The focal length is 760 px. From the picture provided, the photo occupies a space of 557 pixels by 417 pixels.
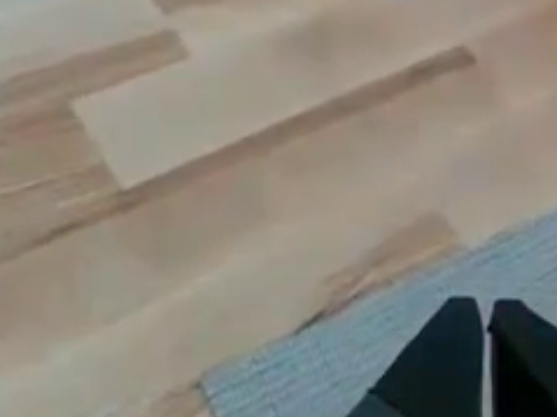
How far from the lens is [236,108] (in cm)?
33.0

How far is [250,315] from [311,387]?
0.117ft

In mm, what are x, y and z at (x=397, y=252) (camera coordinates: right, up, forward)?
(50, -18, 313)

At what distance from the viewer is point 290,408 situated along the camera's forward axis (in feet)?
0.919

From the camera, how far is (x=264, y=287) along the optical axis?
0.298 metres

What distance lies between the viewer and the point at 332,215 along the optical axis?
31.5 cm

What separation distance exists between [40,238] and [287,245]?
90 millimetres

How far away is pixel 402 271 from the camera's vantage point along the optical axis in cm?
31.0

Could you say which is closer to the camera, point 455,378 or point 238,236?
point 455,378

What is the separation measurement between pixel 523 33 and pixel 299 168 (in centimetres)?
14.7

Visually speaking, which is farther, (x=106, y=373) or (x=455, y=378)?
(x=106, y=373)

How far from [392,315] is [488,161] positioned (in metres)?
0.090

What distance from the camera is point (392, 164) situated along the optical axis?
33.0 centimetres

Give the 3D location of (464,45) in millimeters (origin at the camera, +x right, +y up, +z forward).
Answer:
(92, 81, 365)

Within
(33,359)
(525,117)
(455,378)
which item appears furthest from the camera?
(525,117)

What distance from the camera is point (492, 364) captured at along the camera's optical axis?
9.1cm

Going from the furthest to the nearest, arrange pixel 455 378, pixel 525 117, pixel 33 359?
pixel 525 117 > pixel 33 359 > pixel 455 378

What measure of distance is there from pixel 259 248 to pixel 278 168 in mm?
37

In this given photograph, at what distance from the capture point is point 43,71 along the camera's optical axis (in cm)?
32.3

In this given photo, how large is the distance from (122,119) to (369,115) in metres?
0.104

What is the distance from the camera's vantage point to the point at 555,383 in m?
0.073

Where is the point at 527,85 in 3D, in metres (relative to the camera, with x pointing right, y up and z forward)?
(0.124, 0.062, 0.360)

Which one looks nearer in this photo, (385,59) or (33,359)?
(33,359)
